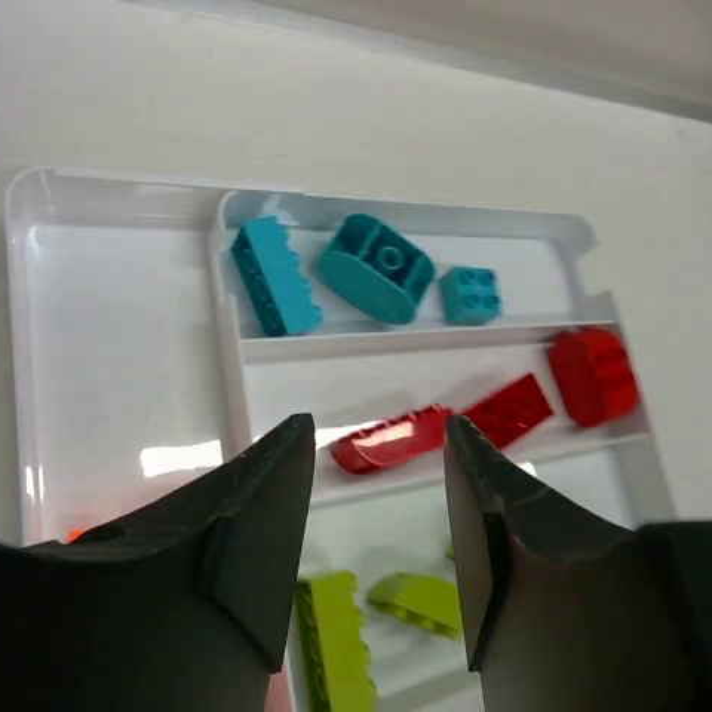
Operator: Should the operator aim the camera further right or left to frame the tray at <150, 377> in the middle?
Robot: left
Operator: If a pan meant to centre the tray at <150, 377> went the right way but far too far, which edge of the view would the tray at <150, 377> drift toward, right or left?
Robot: right
